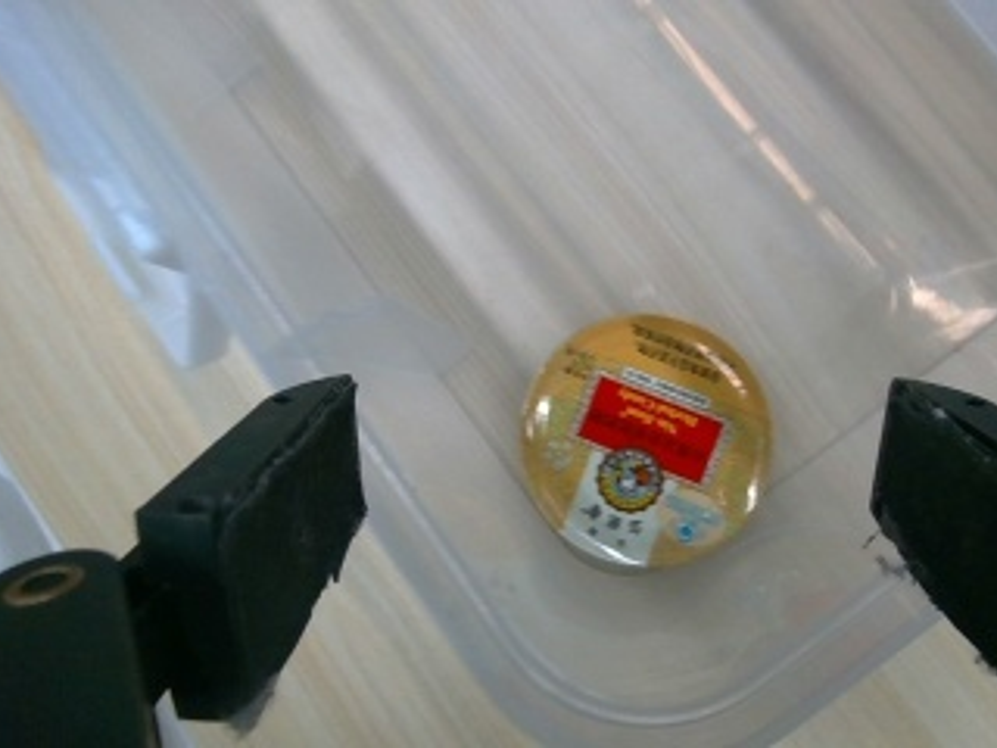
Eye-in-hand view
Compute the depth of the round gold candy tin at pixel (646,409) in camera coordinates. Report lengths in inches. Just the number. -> 7.4
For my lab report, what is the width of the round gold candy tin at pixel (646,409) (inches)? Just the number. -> 2.6
